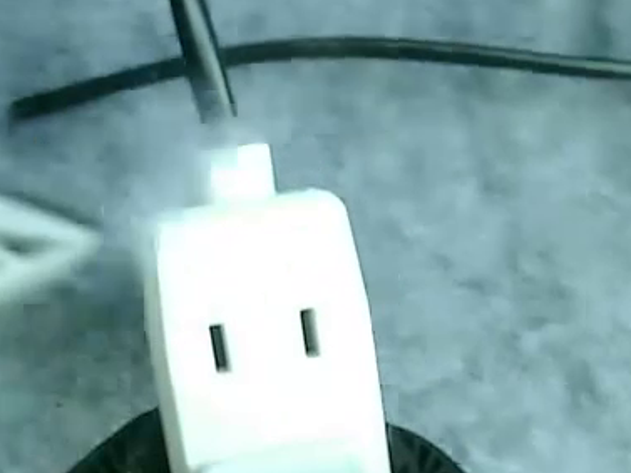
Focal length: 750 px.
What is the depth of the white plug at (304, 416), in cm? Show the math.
True size ~ 2.9 cm
Edges: (166, 441), (380, 403)
Size in the image = sqrt((380 - 166)**2 + (441 - 403)**2) = 217 px
Distance = focal length * true size / size in the image = 750 * 2.9 / 217 = 10.0 cm
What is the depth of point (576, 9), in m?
0.141
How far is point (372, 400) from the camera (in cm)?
10.1
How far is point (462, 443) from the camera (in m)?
0.156
